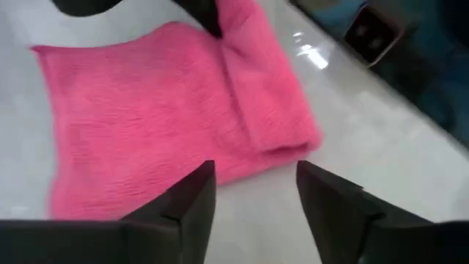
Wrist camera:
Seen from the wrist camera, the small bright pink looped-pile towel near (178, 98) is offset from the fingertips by 2.2 inches to the left.
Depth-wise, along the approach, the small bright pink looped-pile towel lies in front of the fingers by 3.3 inches.
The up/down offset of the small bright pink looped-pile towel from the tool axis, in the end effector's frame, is 0.7 inches up.
